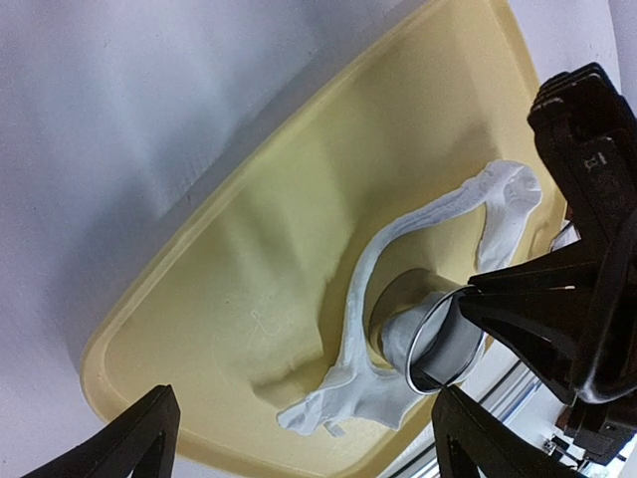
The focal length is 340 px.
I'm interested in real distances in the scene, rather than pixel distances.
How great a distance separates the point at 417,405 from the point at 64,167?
0.254 m

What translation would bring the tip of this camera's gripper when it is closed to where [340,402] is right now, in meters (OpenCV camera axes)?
(0.015, 0.035, 0.064)

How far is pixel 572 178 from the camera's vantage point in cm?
6.5

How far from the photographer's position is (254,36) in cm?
11.2

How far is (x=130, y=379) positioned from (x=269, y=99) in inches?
5.04

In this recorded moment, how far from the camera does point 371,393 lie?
166 millimetres

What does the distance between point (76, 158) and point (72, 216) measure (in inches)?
0.80

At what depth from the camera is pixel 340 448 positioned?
7.60 inches

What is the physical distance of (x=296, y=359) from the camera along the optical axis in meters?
0.156

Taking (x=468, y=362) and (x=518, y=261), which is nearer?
(x=468, y=362)

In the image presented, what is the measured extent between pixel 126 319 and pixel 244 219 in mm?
61

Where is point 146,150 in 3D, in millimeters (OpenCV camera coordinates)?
(-57, -29, 107)

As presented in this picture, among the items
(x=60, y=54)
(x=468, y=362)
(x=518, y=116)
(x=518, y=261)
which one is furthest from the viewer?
(x=518, y=261)

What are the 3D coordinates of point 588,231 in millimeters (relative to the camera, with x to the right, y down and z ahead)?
(75, 0, 70)

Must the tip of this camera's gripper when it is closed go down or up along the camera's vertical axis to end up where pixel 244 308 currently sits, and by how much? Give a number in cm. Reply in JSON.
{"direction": "up", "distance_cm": 2.0}

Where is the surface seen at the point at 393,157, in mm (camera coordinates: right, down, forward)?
(39, -35, 154)

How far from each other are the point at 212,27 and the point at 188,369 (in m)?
0.138

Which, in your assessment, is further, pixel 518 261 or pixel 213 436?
pixel 518 261

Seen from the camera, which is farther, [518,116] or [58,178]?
[518,116]

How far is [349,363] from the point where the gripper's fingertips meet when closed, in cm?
6.1

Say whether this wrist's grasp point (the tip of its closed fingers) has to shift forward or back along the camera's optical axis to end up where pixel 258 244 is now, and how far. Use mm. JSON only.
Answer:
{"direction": "forward", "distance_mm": 40}

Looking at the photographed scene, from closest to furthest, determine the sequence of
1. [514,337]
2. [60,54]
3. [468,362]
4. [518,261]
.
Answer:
[60,54] → [514,337] → [468,362] → [518,261]

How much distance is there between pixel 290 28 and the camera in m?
0.118

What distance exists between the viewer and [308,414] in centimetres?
14.8

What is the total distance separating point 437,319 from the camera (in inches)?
6.70

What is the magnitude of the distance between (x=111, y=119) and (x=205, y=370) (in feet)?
0.355

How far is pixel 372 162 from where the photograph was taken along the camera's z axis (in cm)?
14.9
